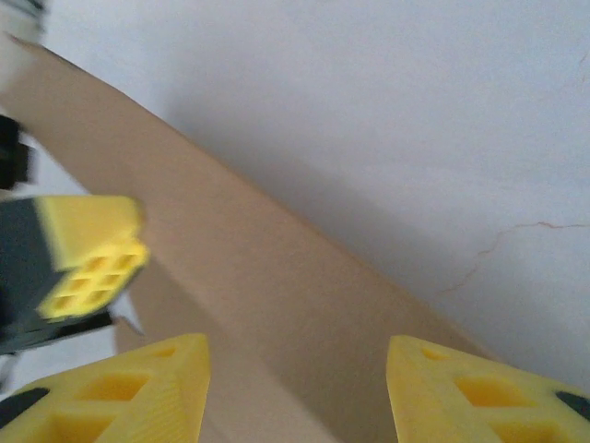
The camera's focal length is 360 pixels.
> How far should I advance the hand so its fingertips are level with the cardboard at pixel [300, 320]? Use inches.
1.6 inches.
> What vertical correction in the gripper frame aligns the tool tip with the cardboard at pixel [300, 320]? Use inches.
1.0 inches down.
